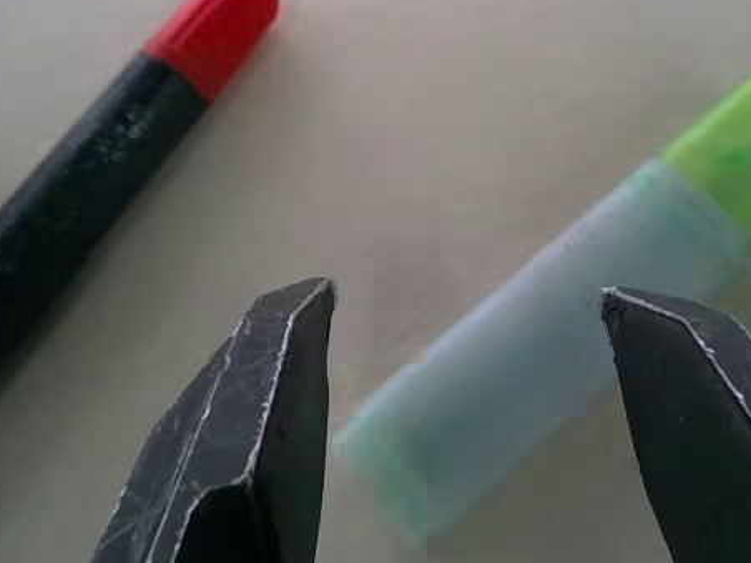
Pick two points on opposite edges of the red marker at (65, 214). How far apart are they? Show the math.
Physical size ≈ 1.6 cm
Endpoints: (24, 182), (97, 239)
Size in pixels = sqrt((97 - 24)^2 + (239 - 182)^2) = 93 px
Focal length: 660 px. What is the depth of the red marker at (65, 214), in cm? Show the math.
Depth = focal length * physical size / size in pixels = 660 * 1.6 / 93 = 11.4 cm
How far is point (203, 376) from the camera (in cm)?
7.0
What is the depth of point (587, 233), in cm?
12.1
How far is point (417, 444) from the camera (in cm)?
10.9
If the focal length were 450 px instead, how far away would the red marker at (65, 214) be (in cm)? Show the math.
Depth = focal length * physical size / size in pixels = 450 * 1.6 / 93 = 7.7 cm
